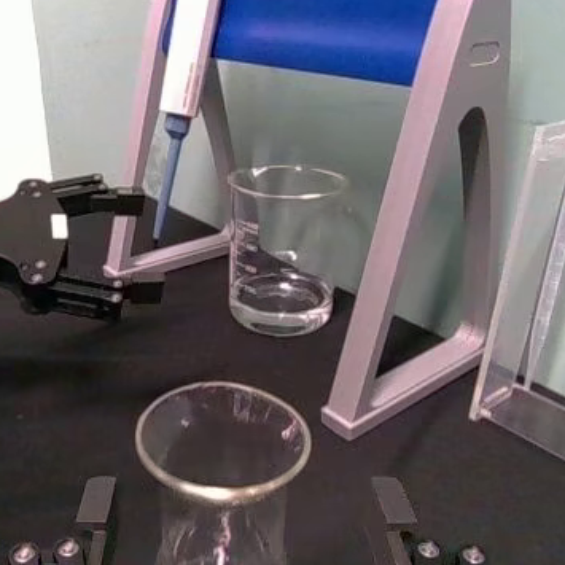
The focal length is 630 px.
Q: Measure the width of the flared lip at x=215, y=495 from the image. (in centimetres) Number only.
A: 4.6
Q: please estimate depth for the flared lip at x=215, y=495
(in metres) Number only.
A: 0.144
